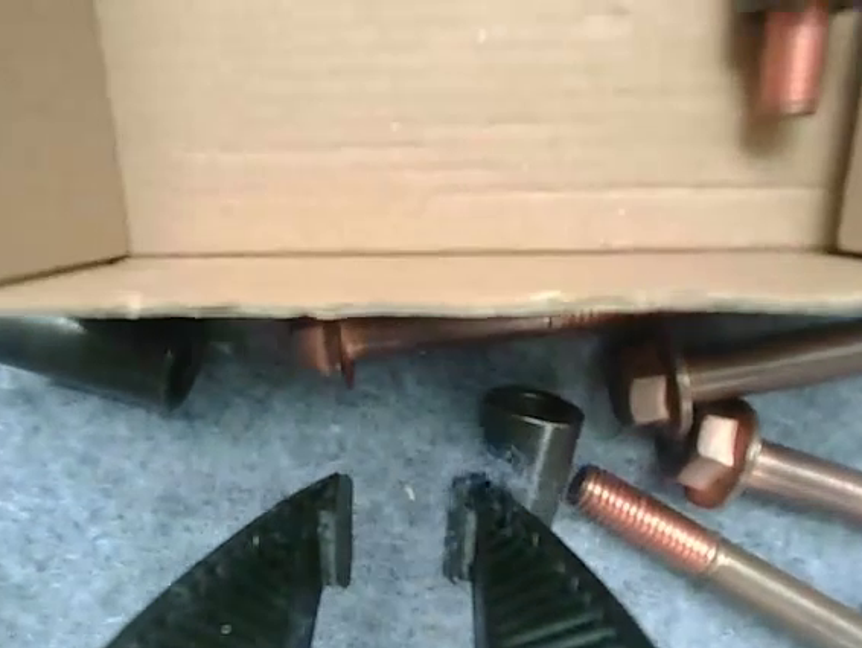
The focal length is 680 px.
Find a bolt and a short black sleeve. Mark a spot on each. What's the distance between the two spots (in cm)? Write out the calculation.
Bolt: at (786, 63), depth ≈ 10.2 cm
Short black sleeve: at (530, 439), depth ≈ 12.2 cm
Offset across the image ≈ 6.8 cm
Depth offset = 12.2 − 10.2 = 2.0 cm
Total distance = √(offset across the image² + depth offset²) = √(6.8² + 2.0²) = 7.1 cm
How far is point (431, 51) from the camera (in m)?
0.115
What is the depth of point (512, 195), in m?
0.120
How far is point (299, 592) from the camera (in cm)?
9.8
